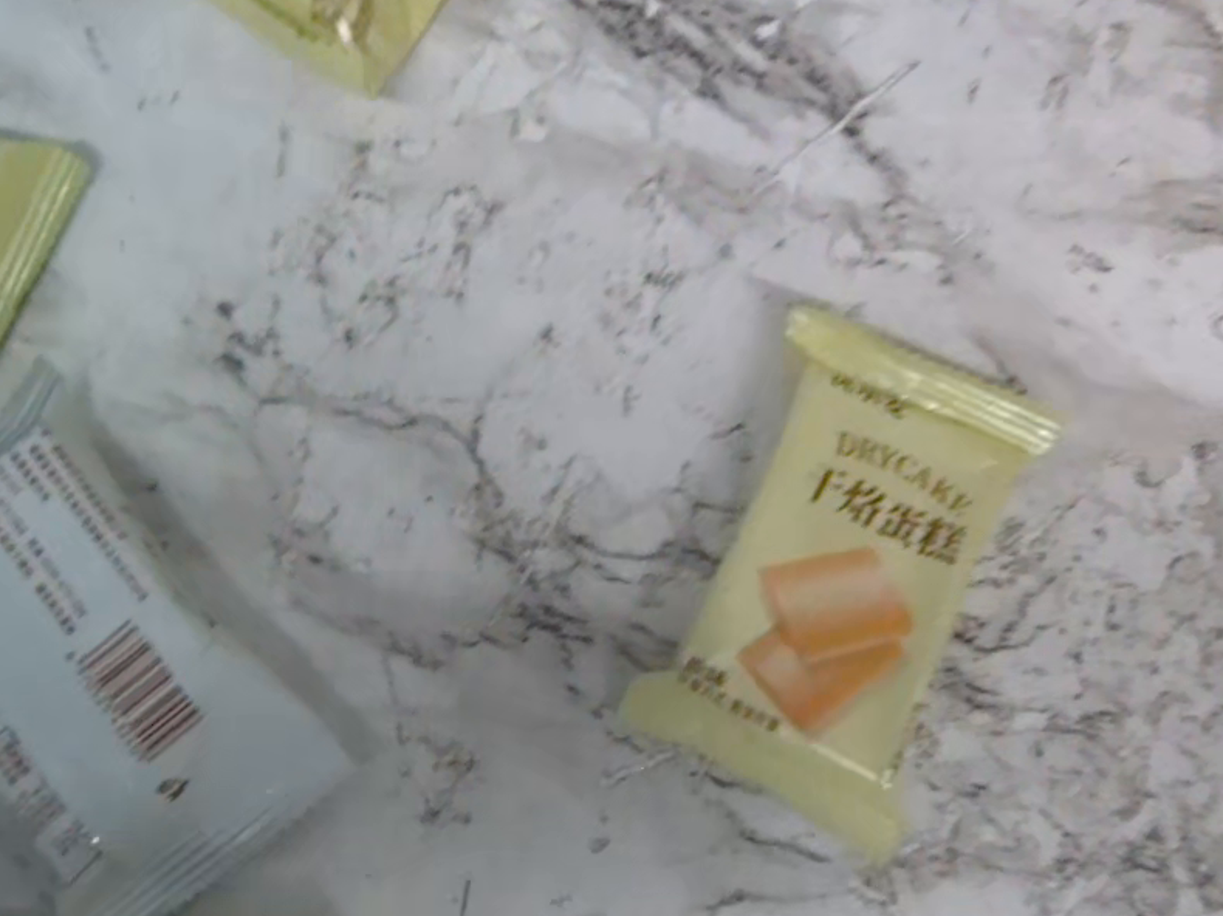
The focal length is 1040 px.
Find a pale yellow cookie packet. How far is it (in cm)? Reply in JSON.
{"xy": [824, 625], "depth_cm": 18.4}
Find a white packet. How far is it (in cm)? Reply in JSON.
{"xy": [154, 748], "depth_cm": 17.3}
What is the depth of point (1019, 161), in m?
0.214
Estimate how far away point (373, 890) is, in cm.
18.6
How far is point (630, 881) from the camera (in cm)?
18.9
